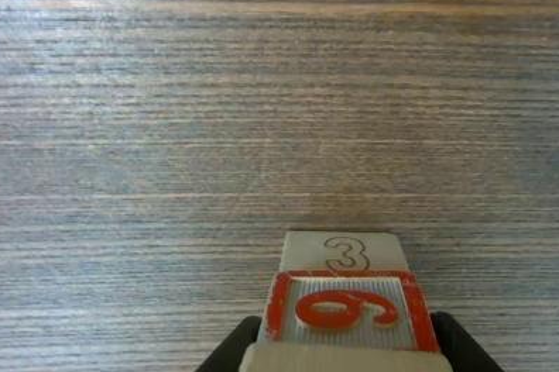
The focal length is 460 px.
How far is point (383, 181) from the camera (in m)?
0.123
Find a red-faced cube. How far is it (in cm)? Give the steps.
Position in the image: (350, 309)
Opposite edges: (268, 302), (427, 312)
Span in pixels = √((427 - 268)² + (312 - 302)²) = 159 px
Actual span ≈ 2.9 cm
Distance from the camera = focal length · actual span / span in pixels = 460 · 2.9 / 159 = 8.4 cm
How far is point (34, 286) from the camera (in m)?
0.128
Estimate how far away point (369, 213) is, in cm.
12.6
